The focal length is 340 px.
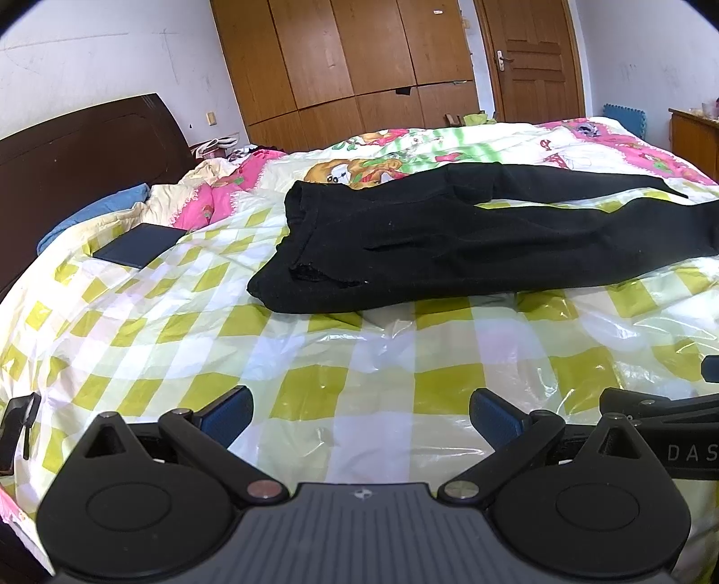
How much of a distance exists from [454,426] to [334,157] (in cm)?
102.4

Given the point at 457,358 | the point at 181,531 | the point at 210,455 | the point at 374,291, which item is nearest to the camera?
the point at 181,531

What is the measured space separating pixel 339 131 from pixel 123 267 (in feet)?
6.246

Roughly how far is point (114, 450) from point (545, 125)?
4.767 ft

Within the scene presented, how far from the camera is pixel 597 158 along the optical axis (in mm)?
593

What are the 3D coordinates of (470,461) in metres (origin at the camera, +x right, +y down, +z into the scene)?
(0.062, 0.087, 0.173)

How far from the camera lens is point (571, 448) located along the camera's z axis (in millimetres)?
79

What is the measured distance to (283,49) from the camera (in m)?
1.698

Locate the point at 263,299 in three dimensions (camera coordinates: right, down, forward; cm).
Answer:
(-11.0, -1.3, 36.1)

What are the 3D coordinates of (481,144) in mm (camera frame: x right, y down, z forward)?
(337, -475, 828)

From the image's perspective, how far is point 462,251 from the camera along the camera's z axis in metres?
0.347

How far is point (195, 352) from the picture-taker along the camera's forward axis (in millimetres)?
332

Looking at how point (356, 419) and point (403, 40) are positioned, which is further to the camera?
point (403, 40)

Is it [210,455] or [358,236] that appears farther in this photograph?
[358,236]

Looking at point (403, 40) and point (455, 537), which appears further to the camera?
point (403, 40)

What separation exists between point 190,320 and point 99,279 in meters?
0.351

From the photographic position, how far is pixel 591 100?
2.008 metres

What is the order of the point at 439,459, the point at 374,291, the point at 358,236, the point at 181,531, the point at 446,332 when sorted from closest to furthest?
1. the point at 181,531
2. the point at 439,459
3. the point at 446,332
4. the point at 374,291
5. the point at 358,236

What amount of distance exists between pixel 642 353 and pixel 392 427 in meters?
0.218

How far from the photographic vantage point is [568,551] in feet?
0.121

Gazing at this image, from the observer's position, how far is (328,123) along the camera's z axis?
2.028 m

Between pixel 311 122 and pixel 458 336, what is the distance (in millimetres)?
2233

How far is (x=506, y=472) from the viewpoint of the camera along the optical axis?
2.49 inches
